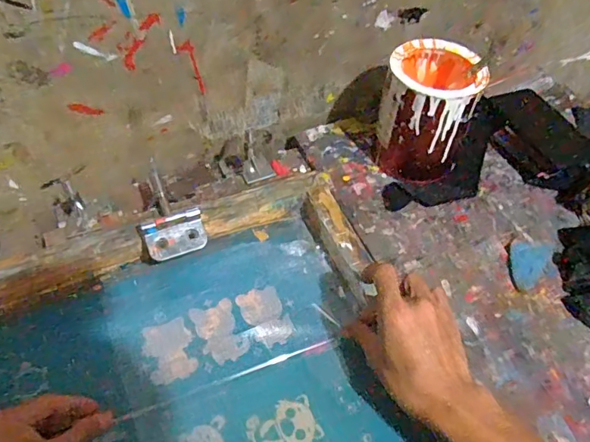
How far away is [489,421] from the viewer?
351 mm

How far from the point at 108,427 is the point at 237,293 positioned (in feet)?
0.548

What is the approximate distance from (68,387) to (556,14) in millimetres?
775

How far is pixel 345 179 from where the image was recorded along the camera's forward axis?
60.9 cm

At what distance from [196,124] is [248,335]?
27.5 centimetres

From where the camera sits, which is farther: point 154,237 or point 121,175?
point 121,175

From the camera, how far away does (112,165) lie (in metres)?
0.600

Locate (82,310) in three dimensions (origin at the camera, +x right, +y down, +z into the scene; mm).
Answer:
(-207, 88, 477)

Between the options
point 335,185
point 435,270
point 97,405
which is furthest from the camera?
point 335,185

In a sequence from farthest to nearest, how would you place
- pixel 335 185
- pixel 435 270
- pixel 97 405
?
pixel 335 185
pixel 435 270
pixel 97 405

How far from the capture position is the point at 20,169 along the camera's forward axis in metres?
0.553

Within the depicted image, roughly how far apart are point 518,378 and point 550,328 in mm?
69

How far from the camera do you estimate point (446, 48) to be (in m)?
0.561

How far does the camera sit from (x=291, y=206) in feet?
1.789

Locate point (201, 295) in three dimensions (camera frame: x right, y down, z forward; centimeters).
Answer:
(-9.5, 7.6, 49.8)

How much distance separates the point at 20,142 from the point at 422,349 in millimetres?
460

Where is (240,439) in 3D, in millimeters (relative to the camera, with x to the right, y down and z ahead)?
(-46, 184, 412)

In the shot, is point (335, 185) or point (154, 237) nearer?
point (154, 237)

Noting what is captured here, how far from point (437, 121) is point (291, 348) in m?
0.285

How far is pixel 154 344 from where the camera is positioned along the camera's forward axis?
1.512 feet

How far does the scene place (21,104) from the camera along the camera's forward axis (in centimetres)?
49.8

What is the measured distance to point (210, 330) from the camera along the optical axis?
47.4cm

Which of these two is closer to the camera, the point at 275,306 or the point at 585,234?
the point at 275,306
